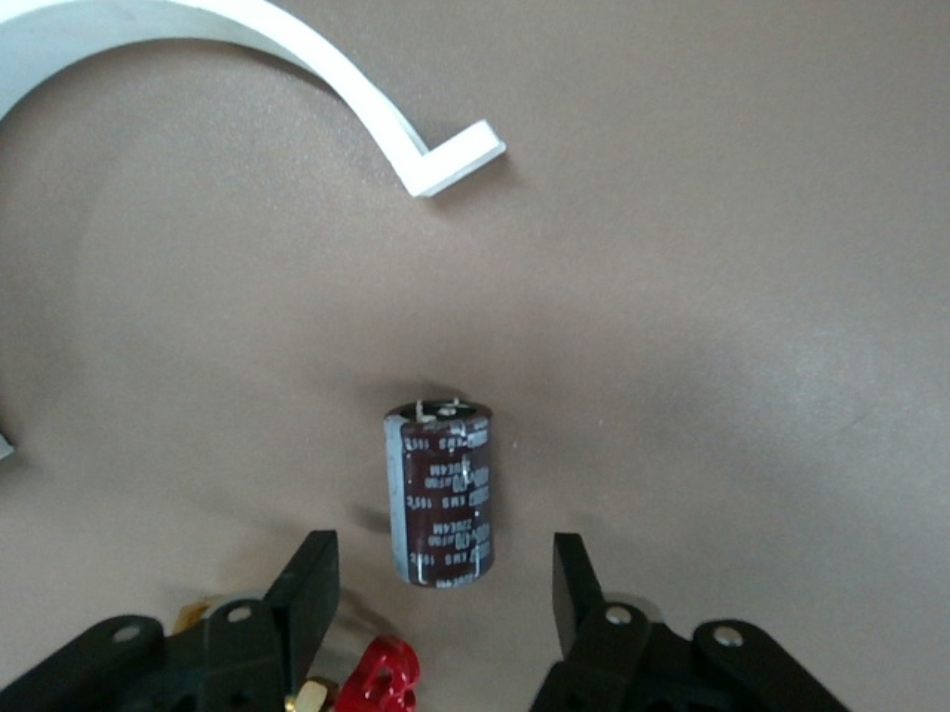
Which 3D move takes the white curved strip at <48, 36> to the capacitor at <437, 438>, stated as camera left/right, up/down and forward/back distances?
Right 4.0 in, down 4.1 in, forward 0.1 in.
Based on the image, is the capacitor less than 0.65 in across?
Nope.
